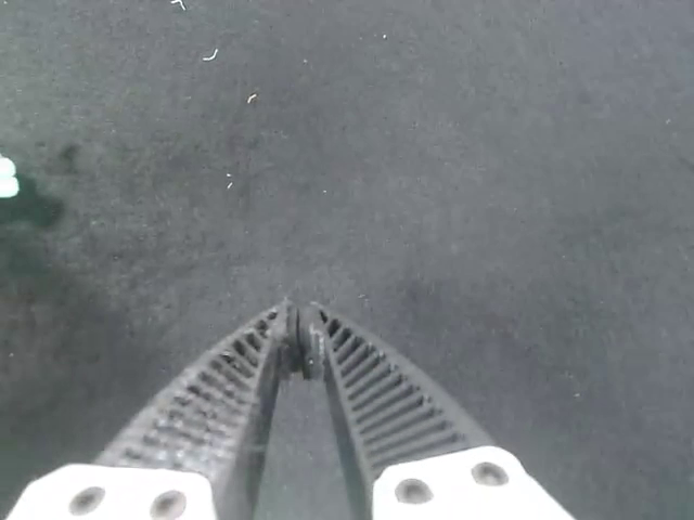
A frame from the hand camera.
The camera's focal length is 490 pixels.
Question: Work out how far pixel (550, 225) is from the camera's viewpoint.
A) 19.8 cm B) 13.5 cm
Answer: A)

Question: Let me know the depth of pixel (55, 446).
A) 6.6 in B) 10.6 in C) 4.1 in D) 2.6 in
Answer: A)

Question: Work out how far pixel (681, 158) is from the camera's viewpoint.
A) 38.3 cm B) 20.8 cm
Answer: B)

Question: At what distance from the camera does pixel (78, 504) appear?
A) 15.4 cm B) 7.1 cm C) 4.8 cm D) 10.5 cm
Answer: B)

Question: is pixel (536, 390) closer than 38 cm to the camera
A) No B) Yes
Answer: B)

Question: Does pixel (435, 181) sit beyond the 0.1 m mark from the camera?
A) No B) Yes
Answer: B)

